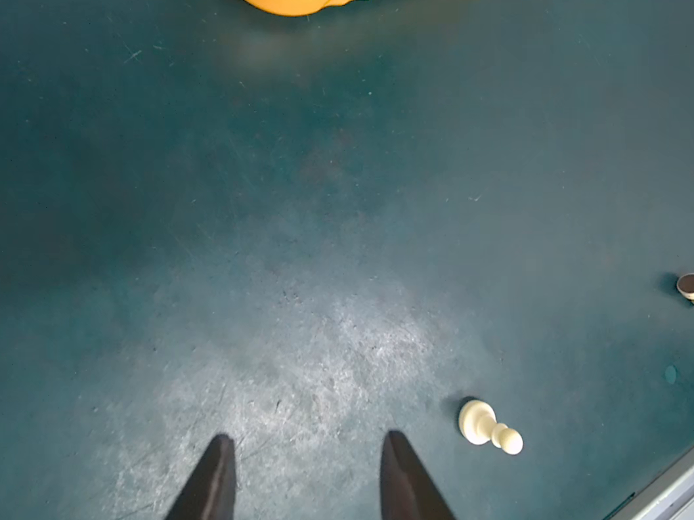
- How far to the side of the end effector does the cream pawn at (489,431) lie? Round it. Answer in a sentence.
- Compared with the fingertips, the cream pawn at (489,431) sits off to the side by 10 cm to the right.
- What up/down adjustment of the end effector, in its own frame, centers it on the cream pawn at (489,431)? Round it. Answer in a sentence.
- In the gripper frame, the vertical correction needed to align with the cream pawn at (489,431) is 11 cm down.
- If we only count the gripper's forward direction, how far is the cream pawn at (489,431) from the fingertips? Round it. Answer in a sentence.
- For the fingertips to be even with the cream pawn at (489,431), the arm must advance 10 cm.
